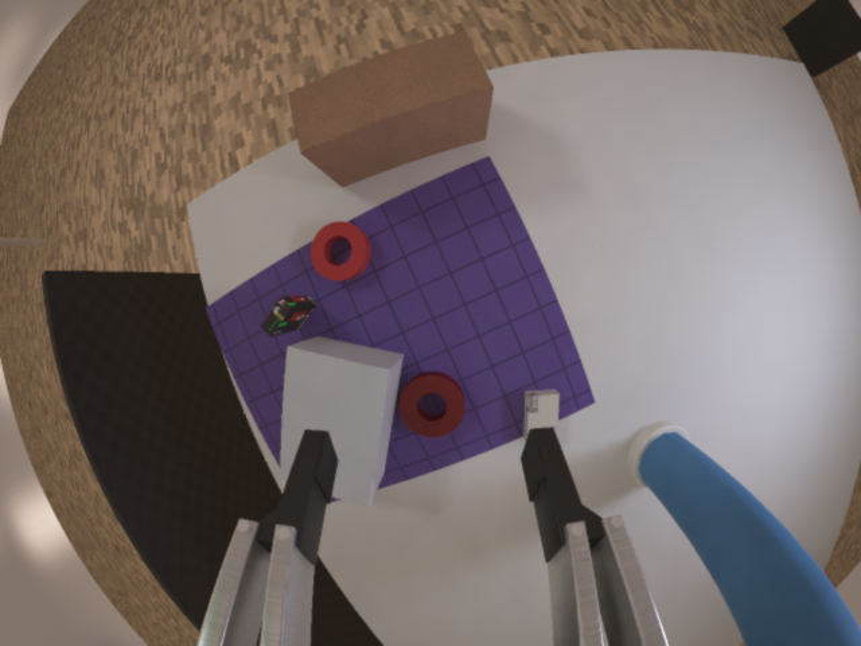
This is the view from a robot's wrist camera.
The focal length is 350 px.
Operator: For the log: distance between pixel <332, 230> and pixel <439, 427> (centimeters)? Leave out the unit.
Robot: 23.9
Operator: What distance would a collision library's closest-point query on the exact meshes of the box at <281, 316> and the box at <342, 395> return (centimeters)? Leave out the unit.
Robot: 2.3
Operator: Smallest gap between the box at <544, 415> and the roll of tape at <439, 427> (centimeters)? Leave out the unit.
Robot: 6.7
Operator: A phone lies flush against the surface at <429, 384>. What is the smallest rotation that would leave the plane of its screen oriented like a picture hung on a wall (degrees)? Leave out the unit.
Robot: 89
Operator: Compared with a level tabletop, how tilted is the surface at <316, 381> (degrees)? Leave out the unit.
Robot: 0
